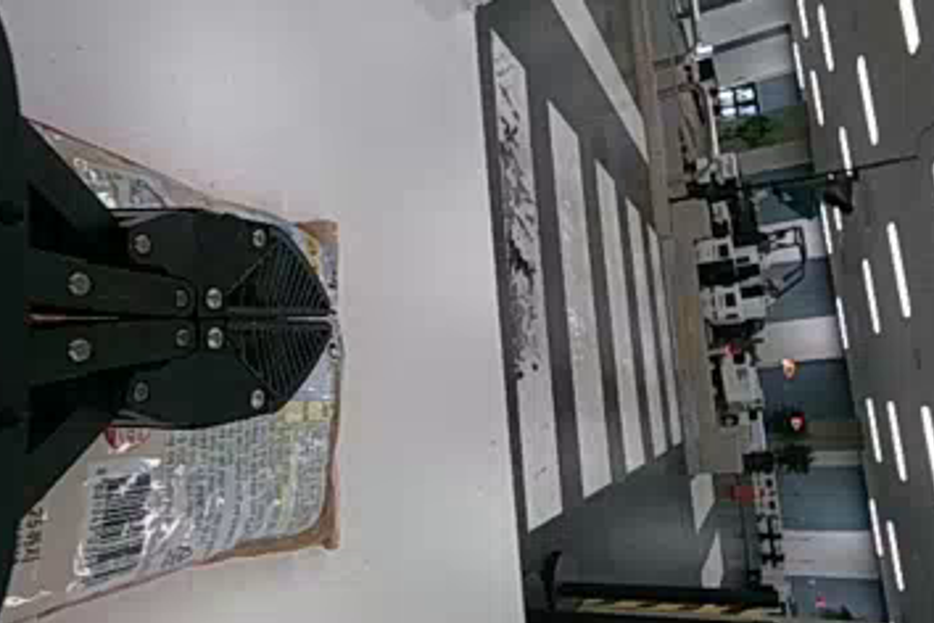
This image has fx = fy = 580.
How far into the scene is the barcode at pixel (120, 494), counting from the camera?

About 18 cm from the camera.

